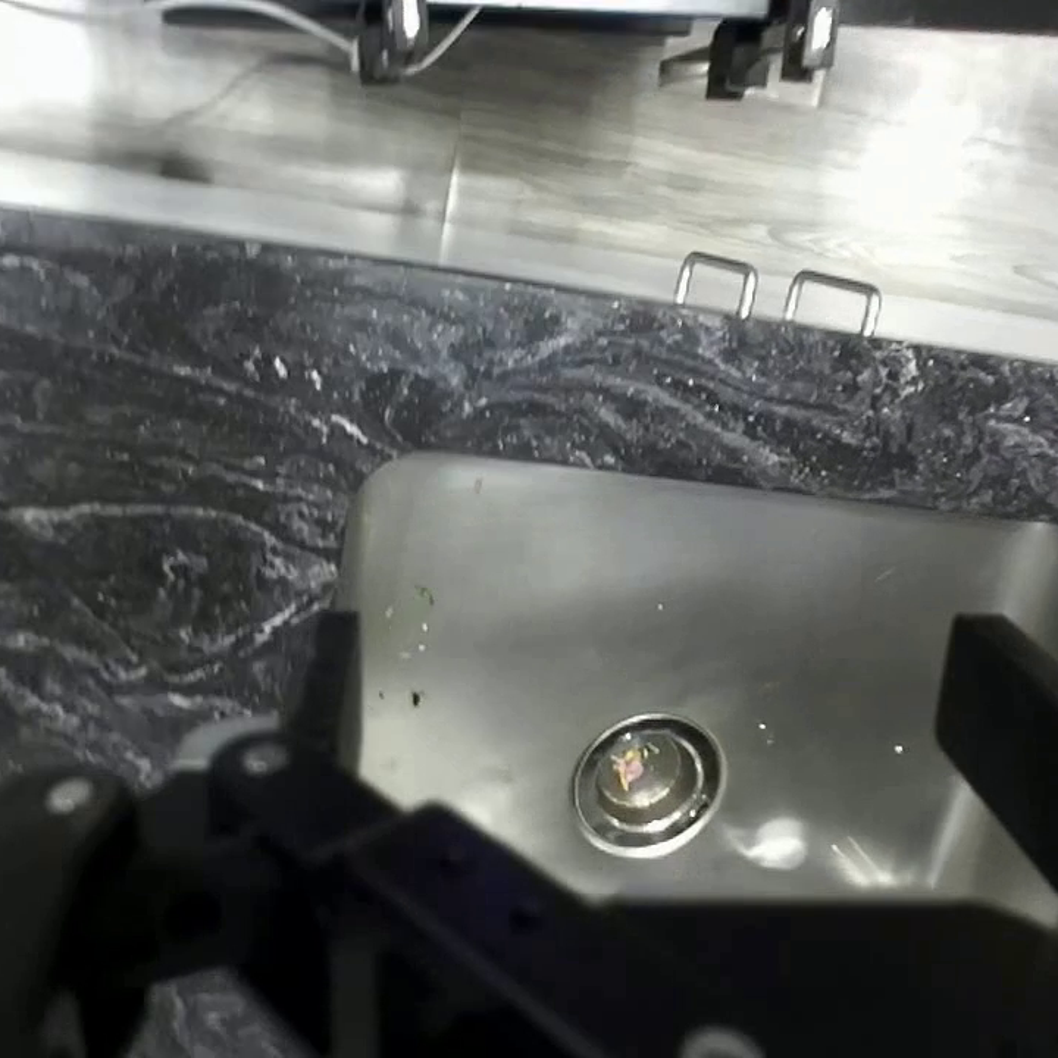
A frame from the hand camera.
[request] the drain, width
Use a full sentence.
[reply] A grasp on the drain requires a jaw opening of about 11.6 centimeters.
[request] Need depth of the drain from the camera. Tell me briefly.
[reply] Measured from the camera, the drain is 80.5 centimeters away.
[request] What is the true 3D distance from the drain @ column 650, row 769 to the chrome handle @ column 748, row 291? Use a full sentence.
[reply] The distance of the drain @ column 650, row 769 from the chrome handle @ column 748, row 291 is about 37.6 centimeters.
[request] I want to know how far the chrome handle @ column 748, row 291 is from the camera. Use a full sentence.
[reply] Along the camera's viewing axis, the chrome handle @ column 748, row 291 is 59.1 centimeters out.
